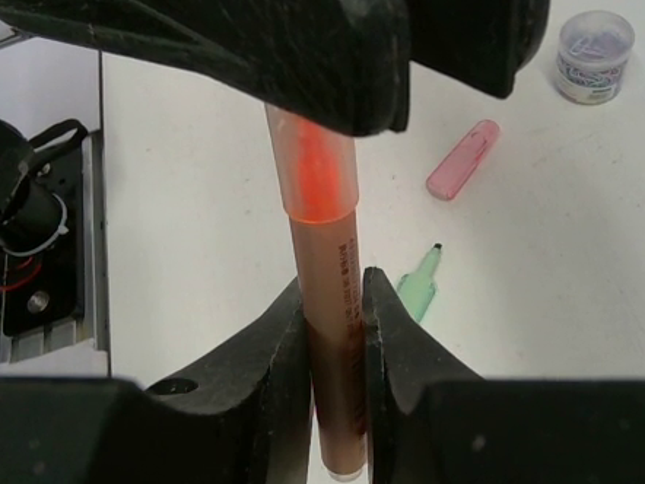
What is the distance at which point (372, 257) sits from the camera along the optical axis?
461 millimetres

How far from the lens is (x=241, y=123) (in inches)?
22.22

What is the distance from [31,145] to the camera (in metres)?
0.522

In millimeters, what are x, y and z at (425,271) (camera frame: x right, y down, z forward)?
(79, 23, 434)

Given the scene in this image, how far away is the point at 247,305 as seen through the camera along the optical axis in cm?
47.0

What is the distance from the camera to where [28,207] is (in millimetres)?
496

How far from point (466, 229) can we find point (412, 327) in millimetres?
364

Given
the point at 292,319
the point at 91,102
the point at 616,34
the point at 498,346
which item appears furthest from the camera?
the point at 91,102

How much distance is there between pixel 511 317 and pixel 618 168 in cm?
15.5

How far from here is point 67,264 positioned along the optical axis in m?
0.525

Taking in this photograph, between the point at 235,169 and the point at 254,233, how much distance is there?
75 mm

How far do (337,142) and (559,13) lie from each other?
54.0 cm

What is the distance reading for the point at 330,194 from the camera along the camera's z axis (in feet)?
0.300

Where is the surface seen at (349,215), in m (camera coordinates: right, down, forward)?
(0.005, -0.005, 0.095)

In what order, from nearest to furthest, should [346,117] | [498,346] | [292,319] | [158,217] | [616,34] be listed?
1. [346,117]
2. [292,319]
3. [498,346]
4. [616,34]
5. [158,217]

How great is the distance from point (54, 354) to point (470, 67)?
1.643ft

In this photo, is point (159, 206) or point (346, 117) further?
point (159, 206)

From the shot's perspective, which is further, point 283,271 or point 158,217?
point 158,217

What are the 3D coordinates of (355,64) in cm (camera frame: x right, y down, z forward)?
(0.4, -1.9, 6.2)

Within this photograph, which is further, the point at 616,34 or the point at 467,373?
the point at 616,34

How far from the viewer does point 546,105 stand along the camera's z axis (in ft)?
1.590

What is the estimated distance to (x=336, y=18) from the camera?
60mm

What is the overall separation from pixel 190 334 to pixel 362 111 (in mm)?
429
